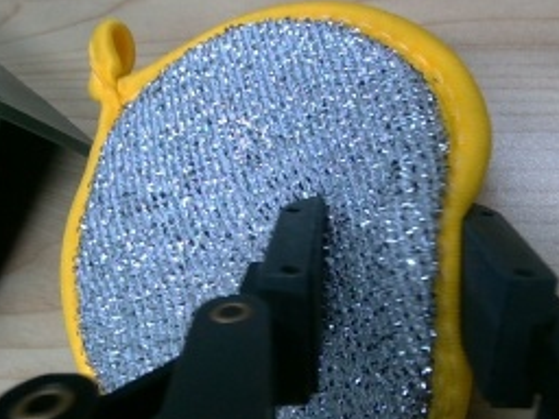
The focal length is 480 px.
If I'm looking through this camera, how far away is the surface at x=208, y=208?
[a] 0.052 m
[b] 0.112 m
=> b
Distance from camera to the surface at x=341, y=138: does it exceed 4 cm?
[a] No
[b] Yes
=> b
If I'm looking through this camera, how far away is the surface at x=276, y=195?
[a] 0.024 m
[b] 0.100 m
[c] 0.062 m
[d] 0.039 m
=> b
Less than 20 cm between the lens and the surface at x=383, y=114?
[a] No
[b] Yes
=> b
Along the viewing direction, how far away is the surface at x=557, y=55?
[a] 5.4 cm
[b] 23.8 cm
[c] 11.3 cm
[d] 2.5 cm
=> c
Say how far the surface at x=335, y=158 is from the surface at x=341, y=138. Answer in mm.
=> 7 mm.
